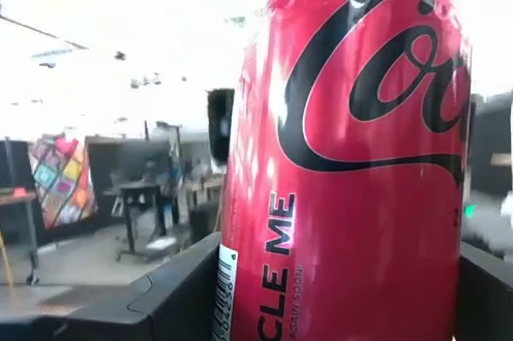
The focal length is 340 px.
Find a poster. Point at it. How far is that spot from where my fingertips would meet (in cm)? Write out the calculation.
Where the fingertips would meet: pixel (329, 247), depth ≈ 11.0 cm
Poster: pixel (60, 178), depth ≈ 377.2 cm
Ahead = object depth - fingertip depth = 377.2 - 11.0 = 366.2 cm
Right of the fingertips ≈ -271.9 cm
Down from the fingertips ≈ -14.2 cm
Total distance = √(ahead² + right² + down²) = √(366.2² + (-271.9)² + (-14.2)²) = 456.3 cm
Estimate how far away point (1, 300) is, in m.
3.01
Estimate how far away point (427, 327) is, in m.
0.07
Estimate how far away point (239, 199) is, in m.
0.08
